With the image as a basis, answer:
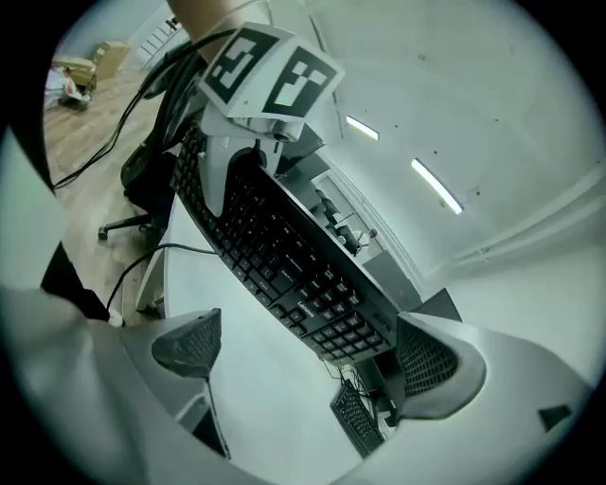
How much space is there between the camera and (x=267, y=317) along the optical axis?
0.302 meters

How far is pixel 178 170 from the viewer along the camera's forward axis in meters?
0.153

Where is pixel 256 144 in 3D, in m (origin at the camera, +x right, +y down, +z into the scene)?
(-0.054, -0.109, 0.135)

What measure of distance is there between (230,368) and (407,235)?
139.07 inches

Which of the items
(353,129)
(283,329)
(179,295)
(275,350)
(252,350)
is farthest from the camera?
(353,129)

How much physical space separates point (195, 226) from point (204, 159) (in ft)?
0.675

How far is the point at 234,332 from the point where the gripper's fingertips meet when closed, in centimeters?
18.5

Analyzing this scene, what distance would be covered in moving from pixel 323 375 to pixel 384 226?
3.337 meters

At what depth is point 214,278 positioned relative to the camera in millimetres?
239

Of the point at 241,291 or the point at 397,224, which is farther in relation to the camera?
the point at 397,224

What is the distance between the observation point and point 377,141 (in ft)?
10.083

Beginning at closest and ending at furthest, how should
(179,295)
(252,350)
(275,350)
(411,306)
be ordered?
(179,295) → (252,350) → (275,350) → (411,306)

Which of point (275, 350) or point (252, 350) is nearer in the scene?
point (252, 350)

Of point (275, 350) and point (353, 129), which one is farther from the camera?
point (353, 129)

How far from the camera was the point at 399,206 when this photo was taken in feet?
9.764

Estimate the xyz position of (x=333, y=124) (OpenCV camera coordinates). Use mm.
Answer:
(902, -3742, 3698)

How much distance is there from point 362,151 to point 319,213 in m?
4.188

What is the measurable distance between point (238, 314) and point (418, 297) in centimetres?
82.3

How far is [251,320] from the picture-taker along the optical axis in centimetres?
25.9

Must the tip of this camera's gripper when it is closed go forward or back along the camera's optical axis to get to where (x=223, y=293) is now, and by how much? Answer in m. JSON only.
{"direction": "forward", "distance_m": 0.134}

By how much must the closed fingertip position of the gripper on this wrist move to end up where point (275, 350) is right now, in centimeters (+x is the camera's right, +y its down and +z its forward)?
(-5.6, 17.4, 15.1)

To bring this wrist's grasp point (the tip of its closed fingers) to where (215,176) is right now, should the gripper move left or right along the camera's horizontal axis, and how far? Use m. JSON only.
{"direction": "left", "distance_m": 0.080}

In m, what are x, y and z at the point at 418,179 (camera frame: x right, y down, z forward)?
(2.597, -1.474, 2.629)

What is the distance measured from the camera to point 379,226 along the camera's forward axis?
323.4 cm

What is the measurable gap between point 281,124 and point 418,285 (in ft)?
11.616

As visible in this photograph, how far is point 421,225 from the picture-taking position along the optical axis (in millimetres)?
2670

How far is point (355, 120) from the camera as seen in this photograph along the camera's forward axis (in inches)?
101.59
